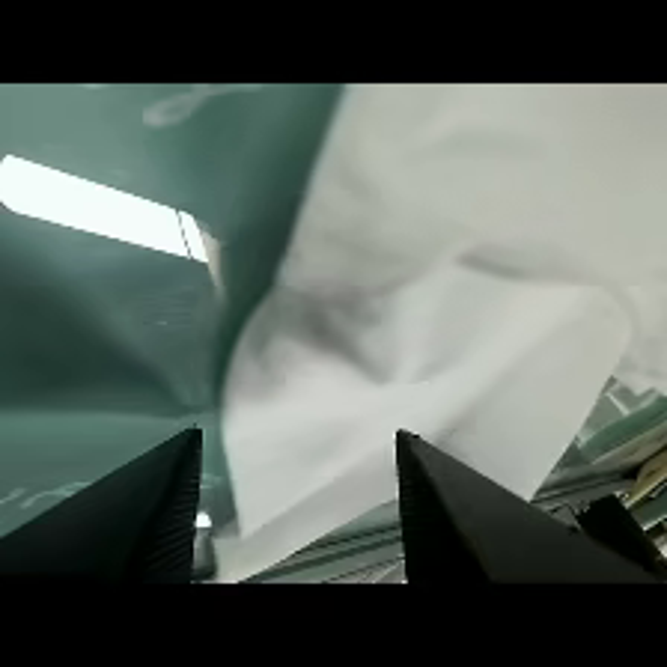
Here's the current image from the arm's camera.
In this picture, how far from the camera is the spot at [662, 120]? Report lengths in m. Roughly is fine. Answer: Measured from the camera, the spot at [662, 120] is 0.18 meters away.
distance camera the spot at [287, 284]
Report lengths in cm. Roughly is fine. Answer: From the lens, the spot at [287, 284] is about 16 centimeters away.
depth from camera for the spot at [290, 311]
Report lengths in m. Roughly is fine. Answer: The distance between the lens and the spot at [290, 311] is 0.16 meters.
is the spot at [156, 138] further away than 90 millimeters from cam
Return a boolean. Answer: True
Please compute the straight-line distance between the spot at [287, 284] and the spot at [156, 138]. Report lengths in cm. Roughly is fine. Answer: From the spot at [287, 284] to the spot at [156, 138] it is 5 centimeters.
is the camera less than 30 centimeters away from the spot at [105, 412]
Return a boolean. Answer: True
